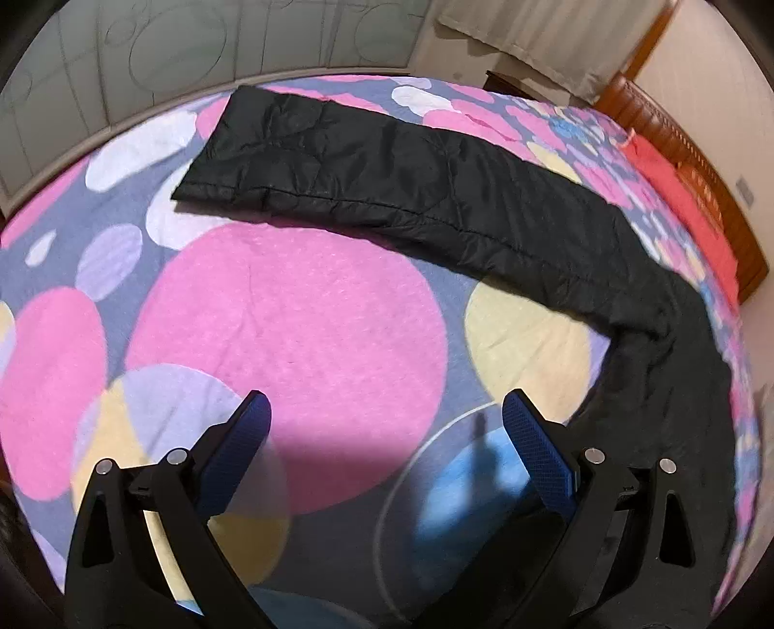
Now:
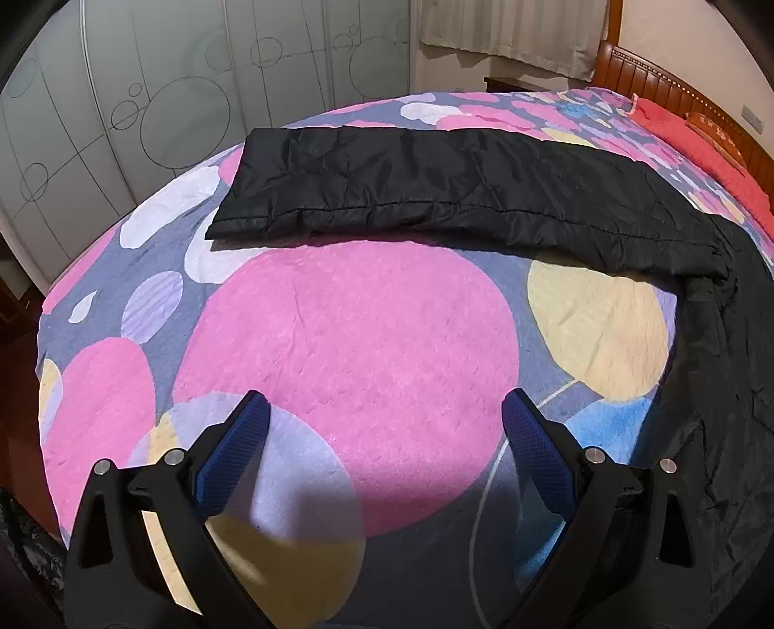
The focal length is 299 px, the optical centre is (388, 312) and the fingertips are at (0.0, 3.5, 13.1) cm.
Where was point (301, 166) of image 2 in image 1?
[278, 137]
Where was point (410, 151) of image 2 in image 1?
[389, 147]
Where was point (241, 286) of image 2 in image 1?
[198, 257]
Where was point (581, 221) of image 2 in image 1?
[535, 255]
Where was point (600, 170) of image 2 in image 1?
[570, 205]
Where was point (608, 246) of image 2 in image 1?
[555, 283]
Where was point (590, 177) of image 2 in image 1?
[558, 211]
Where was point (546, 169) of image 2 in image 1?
[517, 194]
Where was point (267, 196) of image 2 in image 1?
[238, 164]
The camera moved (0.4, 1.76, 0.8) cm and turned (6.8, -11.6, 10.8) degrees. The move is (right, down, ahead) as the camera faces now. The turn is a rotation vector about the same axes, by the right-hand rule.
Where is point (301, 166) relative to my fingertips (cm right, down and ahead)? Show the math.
Match in image 1: (278, 137)
Lens distortion: too large to triangulate
Depth by eye ≈ 18.4 cm
Right of the camera ≈ -6.0 cm
Down from the camera ≈ -10.2 cm
From the fingertips = (right, down, depth) − fingertips = (-6.0, -10.2, 18.4) − (0.0, 3.5, 13.1) = (-6.0, -13.7, 5.3) cm
If I closed now, would that point be between the fingertips? no
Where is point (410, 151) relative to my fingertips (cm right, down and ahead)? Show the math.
Match in image 1: (389, 147)
Lens distortion: large, but it has little effect on this depth
With the camera's turn undone = (389, 147) rotated by (-6.8, 11.6, -10.8) degrees = (422, 186)
Shift in y = 186 − 151 = 35 px
Pixels from centre = 186 − 312 = -126 px
Depth = (focal length × move down − pixels from centre × move ahead) ÷ shift = (299 × 1.76 − (-126) × 0.8) ÷ 35 = (526.24 − (-100.8)) ÷ 35 = 627.04 ÷ 35 = 17.9 cm
Right of the camera ≈ 1.5 cm
Down from the camera ≈ -10.7 cm
From the fingertips = (right, down, depth) − fingertips = (1.5, -10.7, 17.9) − (0.0, 3.5, 13.1) = (1.5, -14.2, 4.8) cm
If I closed now, would that point be between the fingertips? no
